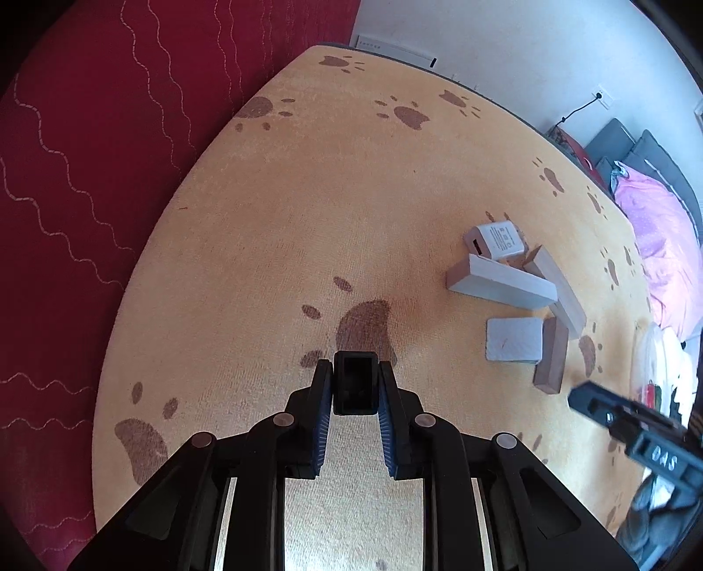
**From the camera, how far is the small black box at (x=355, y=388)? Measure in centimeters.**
The camera is 10.6 cm from the small black box at (x=355, y=388).

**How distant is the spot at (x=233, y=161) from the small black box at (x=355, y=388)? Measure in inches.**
The distance is about 7.2 in.

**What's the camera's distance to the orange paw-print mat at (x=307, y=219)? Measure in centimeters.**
It's 17.2 cm away.

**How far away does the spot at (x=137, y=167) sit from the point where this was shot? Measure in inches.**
Estimated at 4.5 in.

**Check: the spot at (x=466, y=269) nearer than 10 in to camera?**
yes

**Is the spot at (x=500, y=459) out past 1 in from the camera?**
yes

